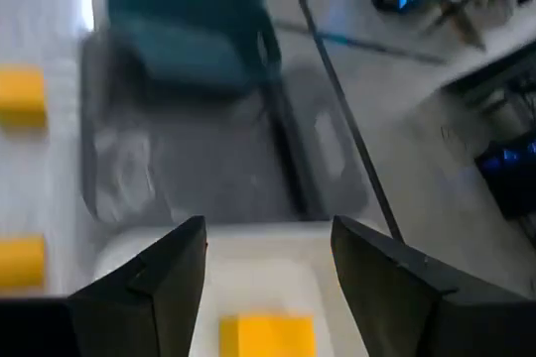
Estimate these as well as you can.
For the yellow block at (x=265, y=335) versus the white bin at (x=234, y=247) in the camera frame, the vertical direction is down.
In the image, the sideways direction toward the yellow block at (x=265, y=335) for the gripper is right.
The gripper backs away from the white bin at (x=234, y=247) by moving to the right.
